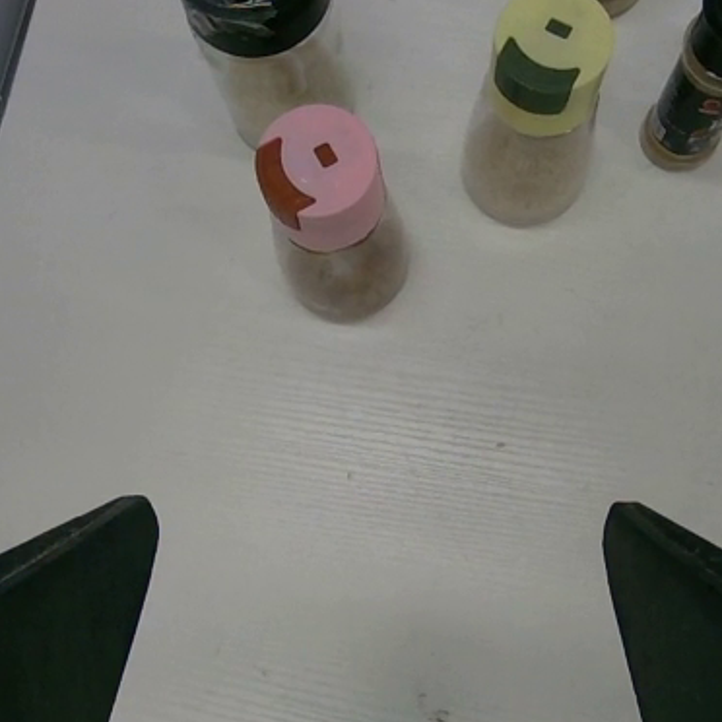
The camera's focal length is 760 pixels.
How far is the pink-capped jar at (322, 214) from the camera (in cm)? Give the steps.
Real size ~ 4.6 cm
Edges: (275, 230), (386, 195)
Size in pixels = sqrt((386 - 275)**2 + (230 - 195)**2) = 116 px
Depth = focal length * real size / size in pixels = 760 * 4.6 / 116 = 30.1 cm
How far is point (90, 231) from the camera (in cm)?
39.3
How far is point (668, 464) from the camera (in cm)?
36.4
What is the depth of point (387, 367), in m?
0.376
